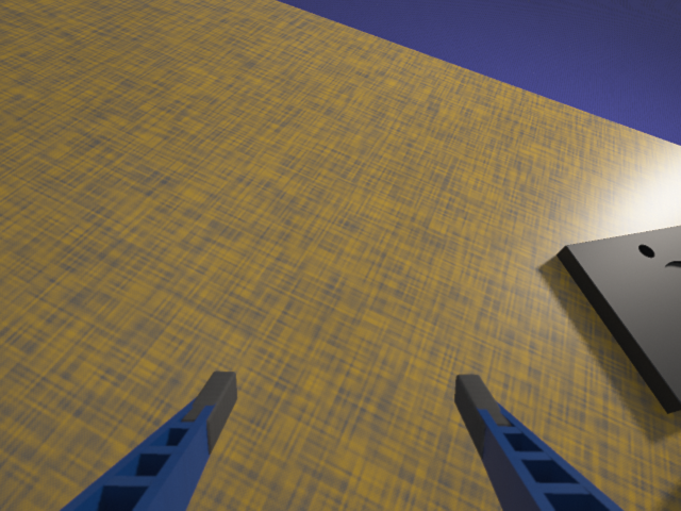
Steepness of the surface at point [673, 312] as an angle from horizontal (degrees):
0 deg
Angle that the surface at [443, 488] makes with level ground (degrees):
0 deg
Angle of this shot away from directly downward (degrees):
36 deg
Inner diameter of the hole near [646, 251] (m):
0.013 m
